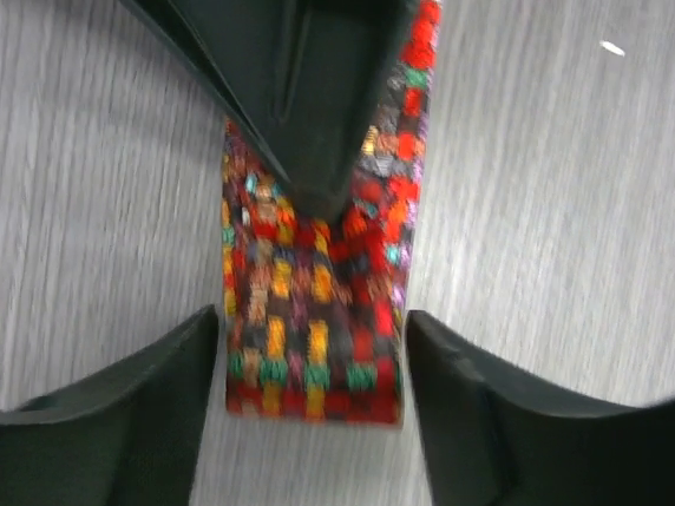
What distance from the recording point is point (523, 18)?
16.4 cm

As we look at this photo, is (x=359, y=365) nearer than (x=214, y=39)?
No

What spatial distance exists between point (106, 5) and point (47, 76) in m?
0.029

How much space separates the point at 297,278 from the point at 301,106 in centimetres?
4.8

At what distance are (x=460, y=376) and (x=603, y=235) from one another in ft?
0.360

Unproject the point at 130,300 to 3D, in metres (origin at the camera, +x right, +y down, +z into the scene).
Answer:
(-0.068, 0.016, 0.150)

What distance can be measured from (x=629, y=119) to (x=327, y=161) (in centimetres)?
12.3

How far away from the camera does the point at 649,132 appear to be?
0.565 ft

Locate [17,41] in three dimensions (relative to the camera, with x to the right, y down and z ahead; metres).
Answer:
(-0.100, -0.066, 0.142)

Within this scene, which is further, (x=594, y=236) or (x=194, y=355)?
(x=594, y=236)

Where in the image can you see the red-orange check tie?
(302, 295)

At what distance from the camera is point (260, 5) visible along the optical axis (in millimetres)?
96

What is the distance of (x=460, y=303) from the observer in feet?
0.543

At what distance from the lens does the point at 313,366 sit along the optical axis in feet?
0.435

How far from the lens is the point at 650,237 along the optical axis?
0.572 feet

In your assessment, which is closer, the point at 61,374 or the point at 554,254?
the point at 61,374

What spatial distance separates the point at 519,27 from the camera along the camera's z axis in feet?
0.537

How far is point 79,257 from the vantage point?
147 millimetres
